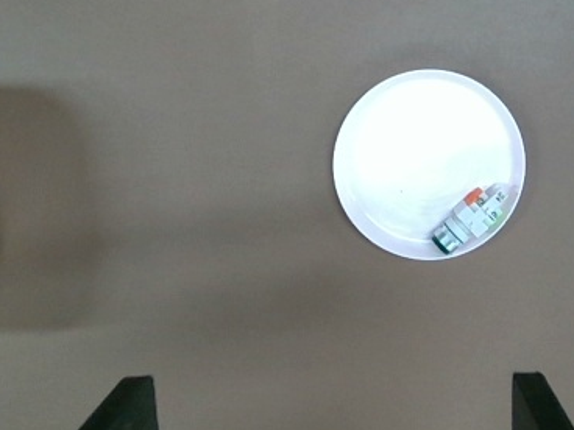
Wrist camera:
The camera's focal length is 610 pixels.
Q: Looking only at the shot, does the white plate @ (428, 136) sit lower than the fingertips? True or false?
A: false
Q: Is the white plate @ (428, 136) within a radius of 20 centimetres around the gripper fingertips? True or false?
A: false
